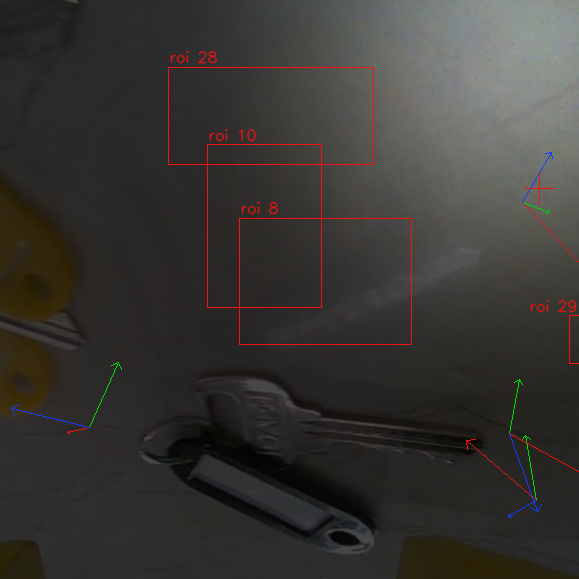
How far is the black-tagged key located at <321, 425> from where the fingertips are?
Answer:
Around 3.4 cm to the black-tagged key located at <321, 425>.
